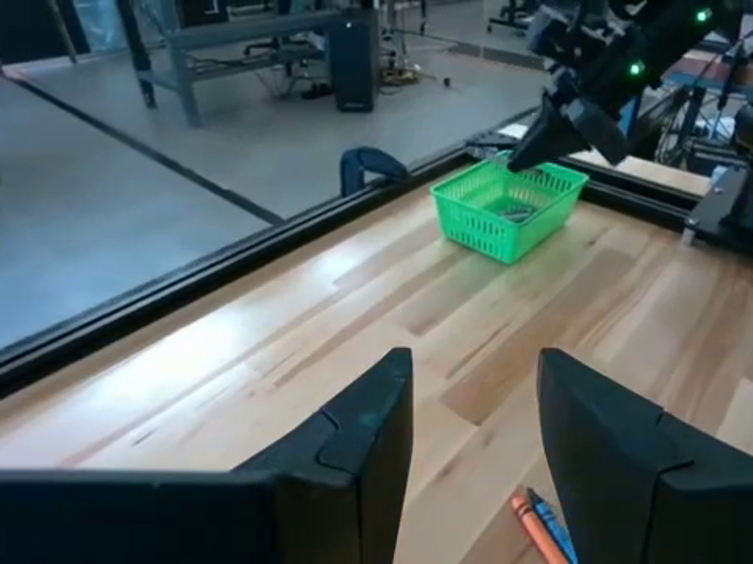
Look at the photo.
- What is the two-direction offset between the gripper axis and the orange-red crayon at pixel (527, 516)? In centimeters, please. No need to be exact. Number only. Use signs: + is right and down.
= (+4, +17)
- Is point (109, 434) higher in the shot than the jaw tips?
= no
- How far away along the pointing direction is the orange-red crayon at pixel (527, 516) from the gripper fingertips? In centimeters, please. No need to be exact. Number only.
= 14
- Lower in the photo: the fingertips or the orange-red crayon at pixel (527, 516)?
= the orange-red crayon at pixel (527, 516)
